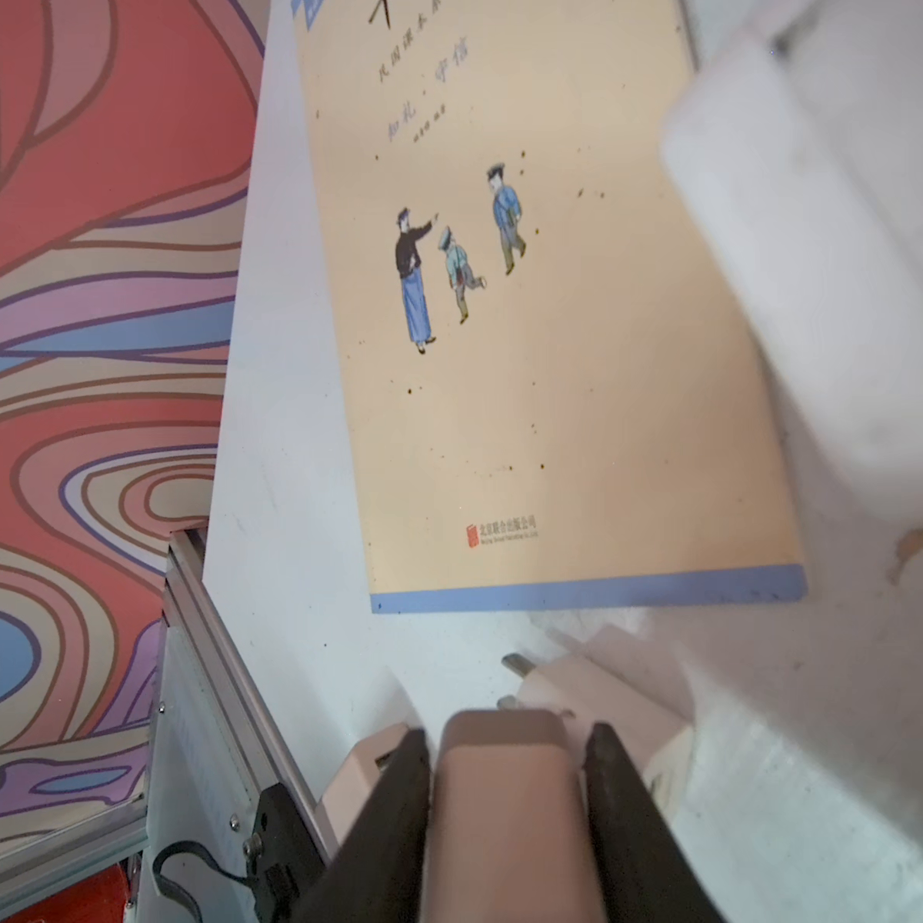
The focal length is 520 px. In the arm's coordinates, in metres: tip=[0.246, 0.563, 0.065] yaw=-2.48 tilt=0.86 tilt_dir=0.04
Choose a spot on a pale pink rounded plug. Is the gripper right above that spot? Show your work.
Pale pink rounded plug: at (503, 805)
Going straight down, the gripper lands at: (648, 673)
Offset right in the picture ≈ 0.012 m, after correcting for the viewing angle (in raw pixels, the point is left of the landing spot)
Offset up in the picture ≈ 0.003 m
Picture right, in the arm's axes = (cos(yaw), sin(yaw)) = (cos(-2.48), sin(-2.48)) = (-0.789, -0.614)
Picture up, in the arm's axes = (-sin(yaw), cos(yaw)) = (0.614, -0.789)
Move = offset right · picture right + offset up · picture up = 0.012 · (-0.789, -0.614) + 0.003 · (0.614, -0.789) = (-0.008, -0.010) m
Goal = tip + move = (0.246, 0.563) + (-0.008, -0.010) = (0.238, 0.553) m
Length of the move = √((-0.008)² + (-0.010)²) = 0.013 m
Lined up (within 0.02 m)? 0.013 < 0.02, so yes
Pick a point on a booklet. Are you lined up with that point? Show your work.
Booklet: at (553, 321)
Going straight down, the gripper lands at: (648, 673)
Offset right in the picture ≈ -0.027 m
Offset up in the picture ≈ 0.087 m
Picture right, in the arm's axes = (cos(yaw), sin(yaw)) = (cos(-2.48), sin(-2.48)) = (-0.789, -0.614)
Picture up, in the arm's axes = (-sin(yaw), cos(yaw)) = (0.614, -0.789)
Move = offset right · picture right + offset up · picture up = -0.027 · (-0.789, -0.614) + 0.087 · (0.614, -0.789) = (0.075, -0.052) m
Goal = tip + move = (0.246, 0.563) + (0.075, -0.052) = (0.321, 0.511) m
Length of the move = √(0.075² + (-0.052)²) = 0.091 m
Lined up (within 0.02 m)? 0.091 ≥ 0.02, so no
